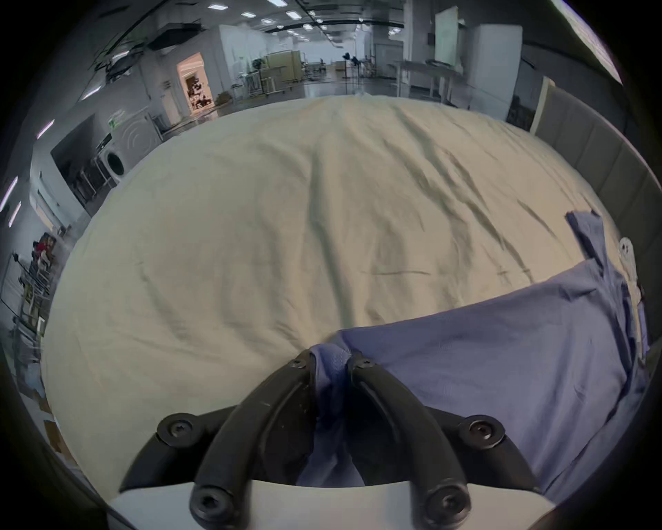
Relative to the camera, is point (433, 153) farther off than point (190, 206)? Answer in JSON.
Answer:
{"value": true}
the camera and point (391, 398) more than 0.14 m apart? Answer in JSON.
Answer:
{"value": false}
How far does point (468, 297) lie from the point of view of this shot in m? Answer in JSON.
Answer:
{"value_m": 0.115}
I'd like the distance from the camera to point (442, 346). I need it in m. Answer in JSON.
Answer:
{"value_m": 0.100}
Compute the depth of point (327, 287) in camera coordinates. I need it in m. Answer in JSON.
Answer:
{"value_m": 0.138}
